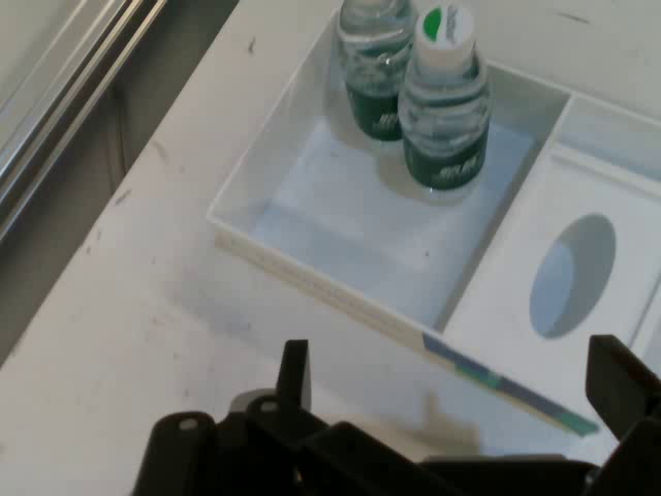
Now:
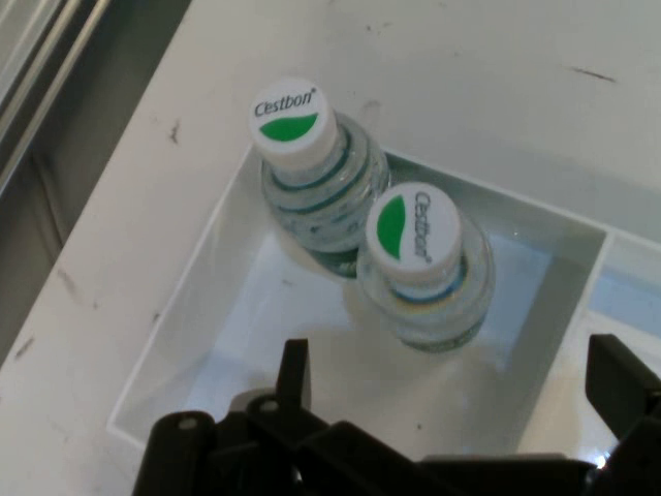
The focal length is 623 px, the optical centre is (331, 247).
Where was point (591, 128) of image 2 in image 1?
[570, 53]
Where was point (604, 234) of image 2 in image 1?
[568, 96]
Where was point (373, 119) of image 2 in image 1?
hidden
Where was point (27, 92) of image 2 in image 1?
[130, 20]
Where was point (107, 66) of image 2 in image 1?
[180, 25]
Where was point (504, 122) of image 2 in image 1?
[506, 47]
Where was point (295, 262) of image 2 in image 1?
[340, 141]
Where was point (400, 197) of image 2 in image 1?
[438, 7]
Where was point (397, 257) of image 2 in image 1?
[434, 41]
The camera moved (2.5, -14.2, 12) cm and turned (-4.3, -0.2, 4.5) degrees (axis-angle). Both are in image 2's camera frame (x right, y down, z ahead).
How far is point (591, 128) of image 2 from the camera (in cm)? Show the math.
Same point in image 1: (570, 53)
Lens distortion: small
Corrected for the turn = (570, 53) rotated by (4.3, 0.2, -4.5) degrees = (561, -19)
Shift in y = -19 - 128 = -147 px
Pixels from centre = -19 - 247 = -266 px
Depth = (focal length * move down - pixels from centre * move ahead) / shift = (623 * (-14.2) - (-266) * 12) / (-147) = (-8846.6 - (-3192)) / (-147) = -5654.6 / (-147) = 38.5 cm
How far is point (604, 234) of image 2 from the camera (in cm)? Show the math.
Same point in image 1: (568, 96)
Lens distortion: small
Corrected for the turn = (568, 96) rotated by (4.3, 0.2, -4.5) degrees = (561, 26)
Shift in y = 26 - 234 = -208 px
Pixels from centre = 26 - 247 = -221 px
Depth = (focal length * move down - pixels from centre * move ahead) / shift = (623 * (-14.2) - (-221) * 12) / (-208) = (-8846.6 - (-2652)) / (-208) = -6194.6 / (-208) = 29.8 cm
